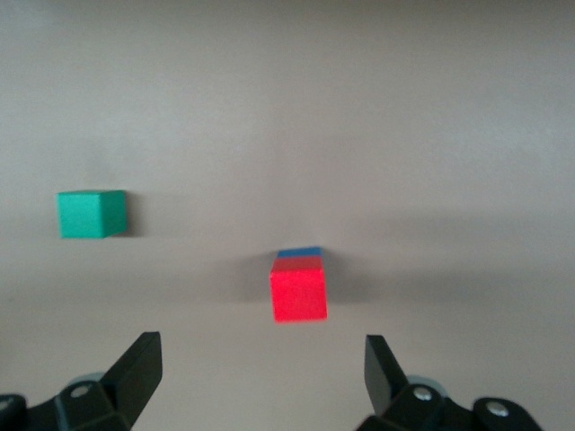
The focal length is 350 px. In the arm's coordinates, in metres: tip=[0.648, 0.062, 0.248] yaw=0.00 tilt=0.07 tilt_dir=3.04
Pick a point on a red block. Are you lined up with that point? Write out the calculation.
Red block: pixel (296, 277)
Where the gripper would land: (292, 245)
Offset right in the image ≈ 0.008 m
Offset up in the image ≈ -0.011 m
Image right, in the arm's axes = (cos(yaw), sin(yaw)) = (cos(0.00), sin(0.00)) = (1.000, 0.000)
Image up, in the arm's axes = (-sin(yaw), cos(yaw)) = (0.000, 1.000)
Move = offset right × image right + offset up × image up = 0.008 × (1.000, 0.000) + (-0.011) × (0.000, 1.000) = (0.008, -0.011) m
Target = tip + move = (0.648, 0.062) + (0.008, -0.011) = (0.656, 0.051) m
Length of the move = √(0.008² + (-0.011)²) = 0.014 m
Lined up (within 0.02 m)? 0.014 < 0.02, so yes
